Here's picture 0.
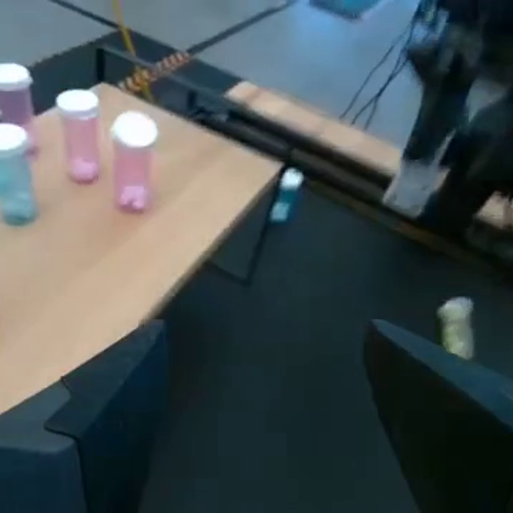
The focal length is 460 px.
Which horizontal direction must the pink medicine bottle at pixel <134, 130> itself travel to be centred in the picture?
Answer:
Right.
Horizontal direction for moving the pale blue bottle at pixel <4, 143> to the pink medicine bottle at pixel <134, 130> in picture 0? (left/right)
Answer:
Right.
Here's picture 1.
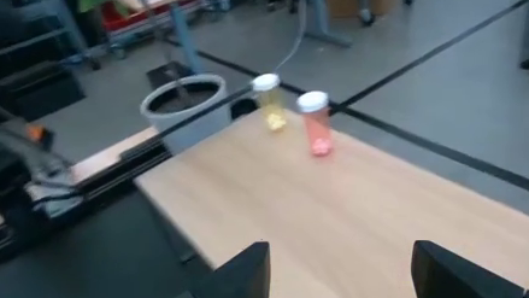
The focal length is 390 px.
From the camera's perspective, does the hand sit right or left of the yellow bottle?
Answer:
Right.
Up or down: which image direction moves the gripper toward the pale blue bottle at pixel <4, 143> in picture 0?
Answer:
Up.
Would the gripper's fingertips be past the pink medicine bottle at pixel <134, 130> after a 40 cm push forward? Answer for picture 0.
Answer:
Yes.
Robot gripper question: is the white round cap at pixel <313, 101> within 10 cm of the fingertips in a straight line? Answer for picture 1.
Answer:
No.
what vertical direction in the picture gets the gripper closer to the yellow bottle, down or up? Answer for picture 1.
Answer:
Up.
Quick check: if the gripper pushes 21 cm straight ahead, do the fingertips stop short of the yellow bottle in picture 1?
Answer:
Yes.
